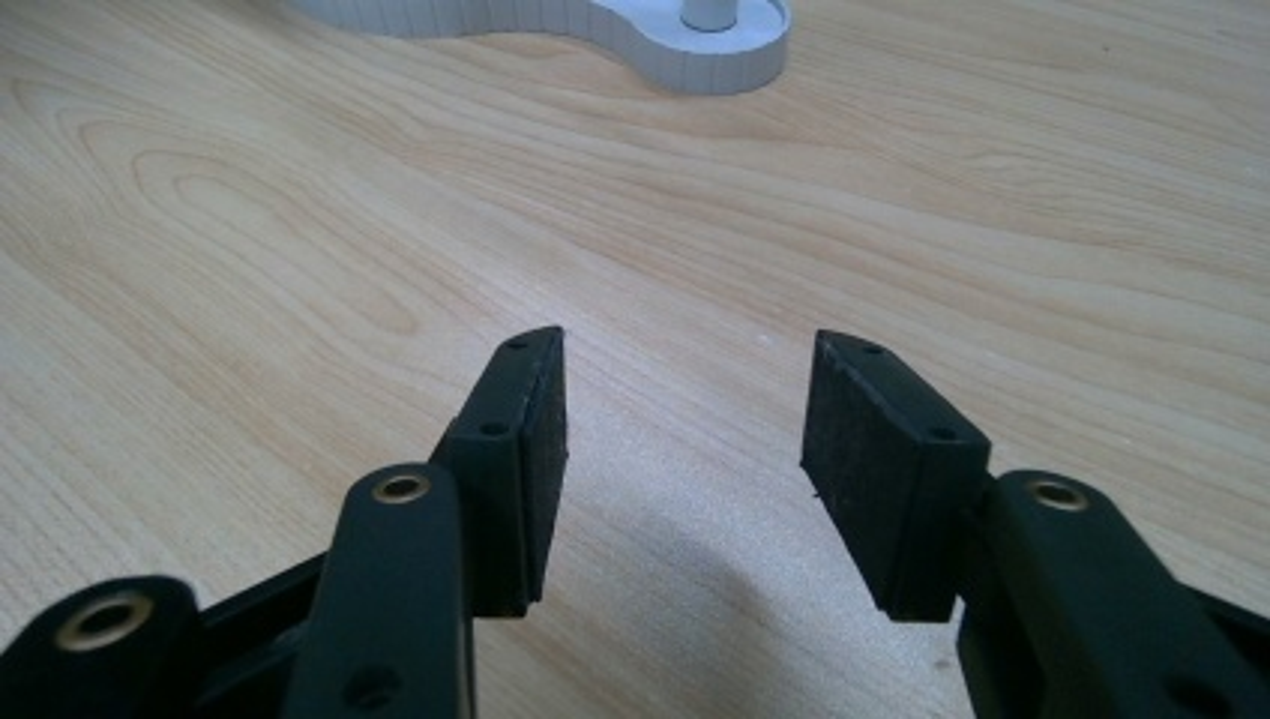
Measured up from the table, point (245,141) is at 0.000 m.
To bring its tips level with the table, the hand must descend 0.033 m.
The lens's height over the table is 0.126 m.
